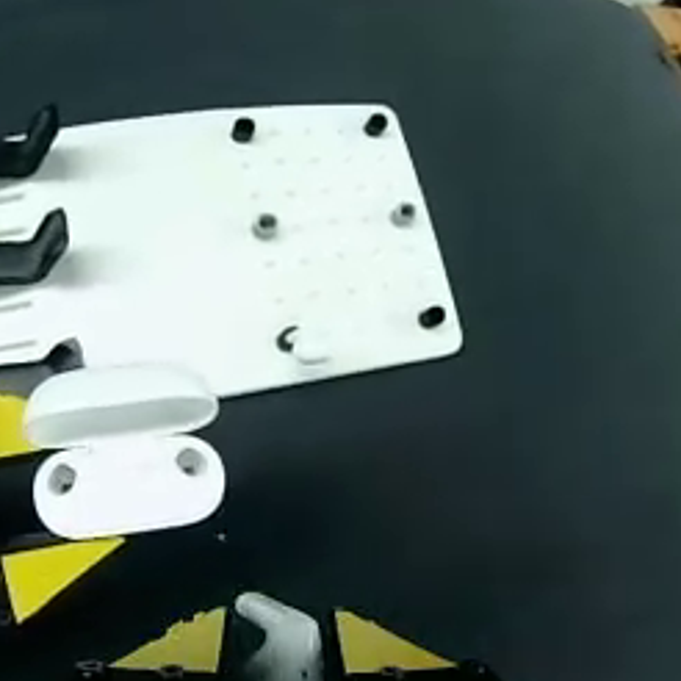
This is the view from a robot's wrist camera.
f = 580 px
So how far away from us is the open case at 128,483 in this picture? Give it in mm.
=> 143 millimetres.
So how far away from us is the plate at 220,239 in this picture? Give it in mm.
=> 289 millimetres.
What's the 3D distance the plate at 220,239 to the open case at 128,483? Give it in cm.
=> Roughly 17.8 centimetres.
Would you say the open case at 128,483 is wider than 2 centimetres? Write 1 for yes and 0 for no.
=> 1
